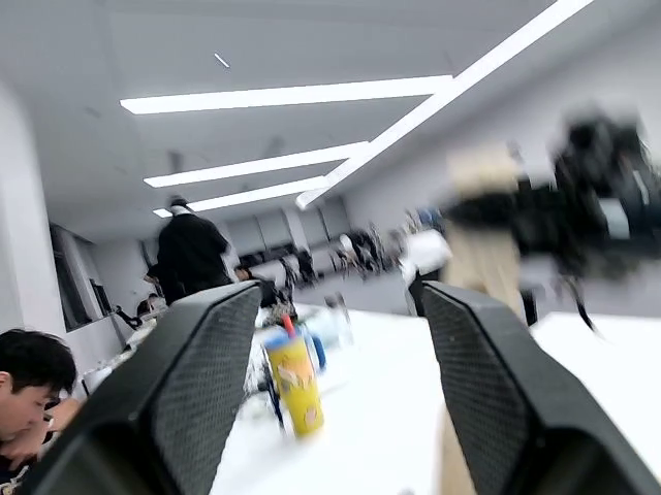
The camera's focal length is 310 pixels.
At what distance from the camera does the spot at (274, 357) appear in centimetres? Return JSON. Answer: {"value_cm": 61.6}
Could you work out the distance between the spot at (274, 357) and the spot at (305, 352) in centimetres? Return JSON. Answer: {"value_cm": 6.3}
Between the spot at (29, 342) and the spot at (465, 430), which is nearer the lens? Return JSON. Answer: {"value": "spot at (465, 430)"}
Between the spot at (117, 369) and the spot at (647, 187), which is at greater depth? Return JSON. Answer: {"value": "spot at (647, 187)"}
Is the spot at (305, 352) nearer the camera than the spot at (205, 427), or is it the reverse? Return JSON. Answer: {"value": "spot at (205, 427)"}
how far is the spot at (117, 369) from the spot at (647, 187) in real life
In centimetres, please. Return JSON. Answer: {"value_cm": 24.9}
